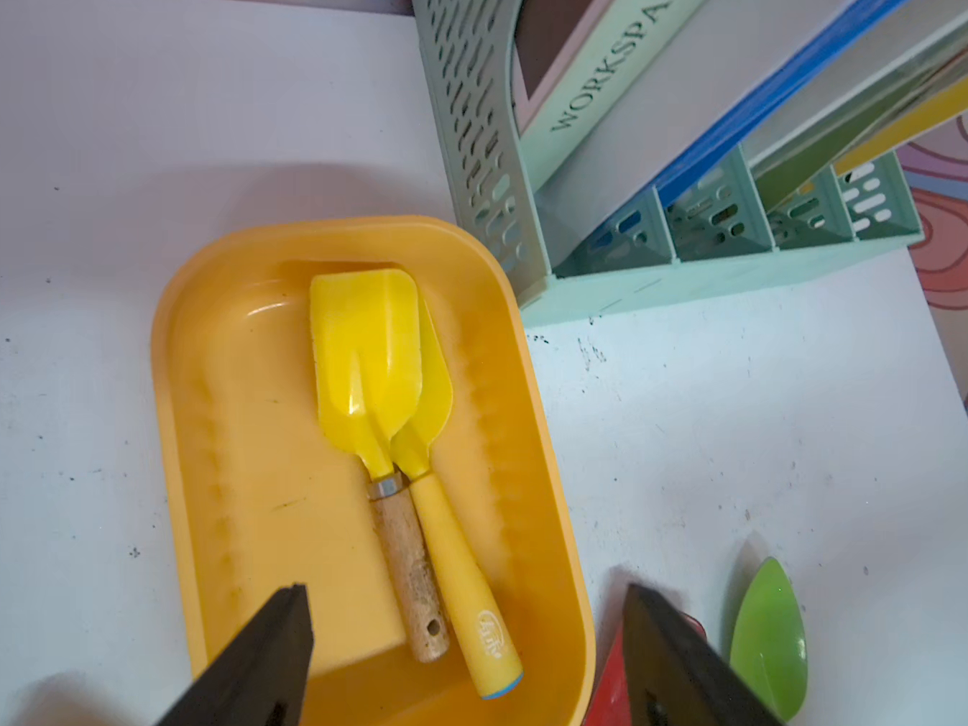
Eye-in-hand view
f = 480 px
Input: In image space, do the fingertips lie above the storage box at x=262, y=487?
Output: no
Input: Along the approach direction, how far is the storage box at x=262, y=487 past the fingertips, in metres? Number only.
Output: 0.126
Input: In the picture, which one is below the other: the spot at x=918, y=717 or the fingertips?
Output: the spot at x=918, y=717
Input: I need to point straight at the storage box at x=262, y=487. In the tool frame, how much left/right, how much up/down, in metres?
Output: 0.102 left; 0.085 down
